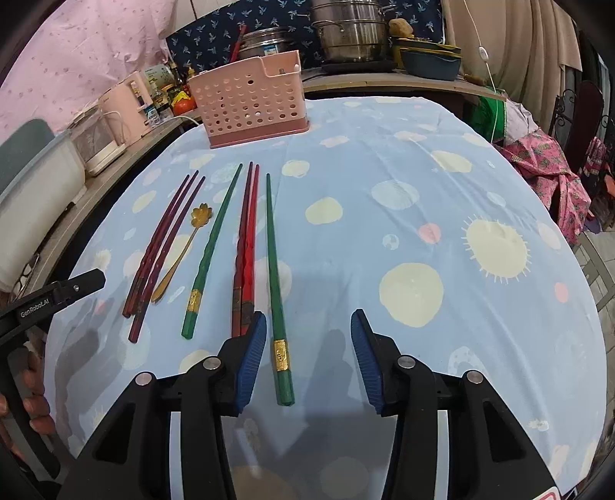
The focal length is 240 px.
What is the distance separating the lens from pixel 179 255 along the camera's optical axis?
0.21 m

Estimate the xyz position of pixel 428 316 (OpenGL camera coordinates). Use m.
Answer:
(0.076, -0.037, -0.135)

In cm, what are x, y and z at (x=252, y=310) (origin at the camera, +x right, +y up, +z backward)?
(-3.9, -3.6, -15.6)

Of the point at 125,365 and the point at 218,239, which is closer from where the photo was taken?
the point at 125,365

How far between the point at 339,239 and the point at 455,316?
10.5cm

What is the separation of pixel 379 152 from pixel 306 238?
0.16 metres

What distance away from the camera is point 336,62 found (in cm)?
66.2

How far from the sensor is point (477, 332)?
120 mm

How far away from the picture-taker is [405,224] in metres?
0.18

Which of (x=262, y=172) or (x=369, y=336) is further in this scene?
(x=262, y=172)

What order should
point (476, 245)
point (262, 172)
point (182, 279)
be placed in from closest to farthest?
point (476, 245) < point (182, 279) < point (262, 172)

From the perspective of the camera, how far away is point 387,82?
0.52m

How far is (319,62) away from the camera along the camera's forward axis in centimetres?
93.4

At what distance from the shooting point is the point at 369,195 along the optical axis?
214 mm

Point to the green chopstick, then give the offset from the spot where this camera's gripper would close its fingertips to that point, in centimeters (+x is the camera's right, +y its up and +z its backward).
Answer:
[274, 269], offset (-2.7, 2.8, -4.9)

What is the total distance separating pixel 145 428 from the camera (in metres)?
0.04

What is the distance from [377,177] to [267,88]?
0.772 feet

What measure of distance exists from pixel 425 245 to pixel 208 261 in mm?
180
